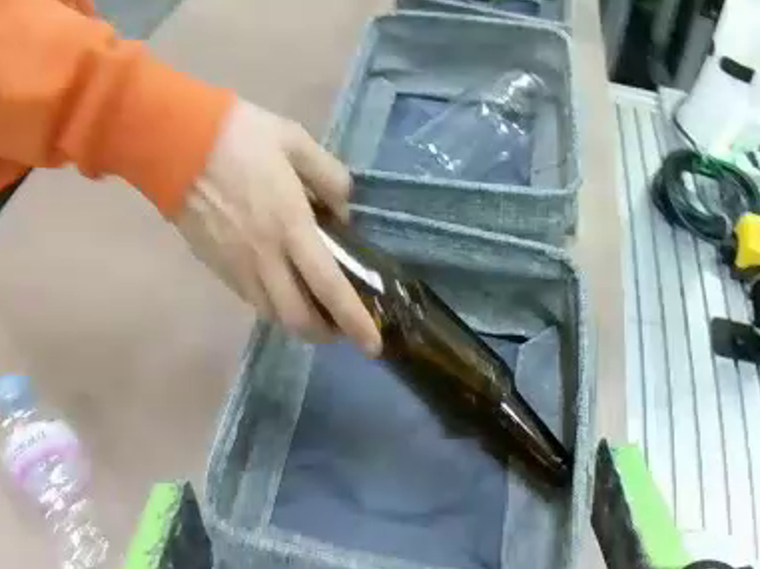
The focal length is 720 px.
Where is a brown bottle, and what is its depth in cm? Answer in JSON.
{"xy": [445, 368], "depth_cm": 49.0}
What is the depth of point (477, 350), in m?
0.50
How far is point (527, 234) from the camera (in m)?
0.59
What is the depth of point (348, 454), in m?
0.50
